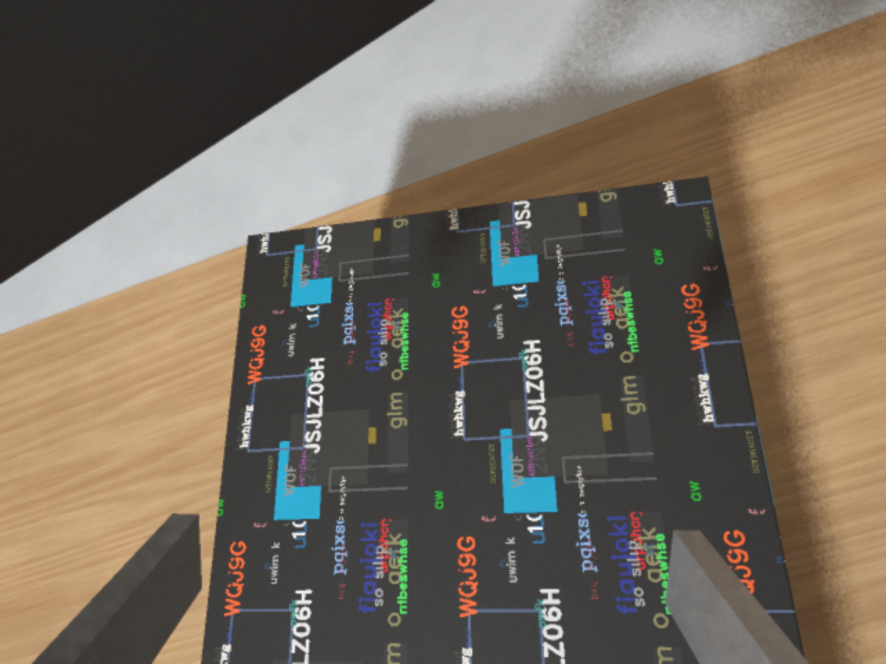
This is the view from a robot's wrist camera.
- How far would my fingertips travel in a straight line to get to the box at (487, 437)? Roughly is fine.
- about 7 cm
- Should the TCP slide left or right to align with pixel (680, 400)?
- right
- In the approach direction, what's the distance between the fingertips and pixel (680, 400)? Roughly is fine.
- about 6 cm
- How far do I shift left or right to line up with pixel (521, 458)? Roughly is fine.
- right: 2 cm
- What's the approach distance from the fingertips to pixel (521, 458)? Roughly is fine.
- about 6 cm
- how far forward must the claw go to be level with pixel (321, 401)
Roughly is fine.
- about 8 cm
